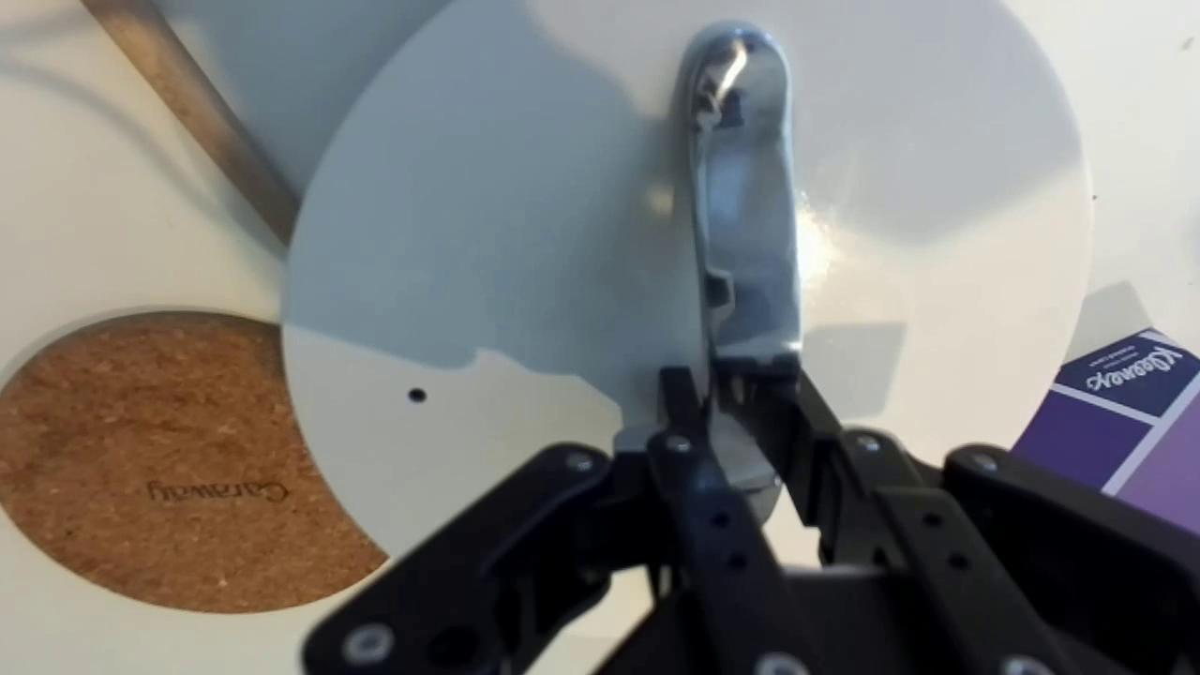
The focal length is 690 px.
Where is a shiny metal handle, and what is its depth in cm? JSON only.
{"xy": [739, 95], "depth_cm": 13.6}
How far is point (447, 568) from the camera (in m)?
0.094
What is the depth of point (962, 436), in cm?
19.3
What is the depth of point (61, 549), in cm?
32.9
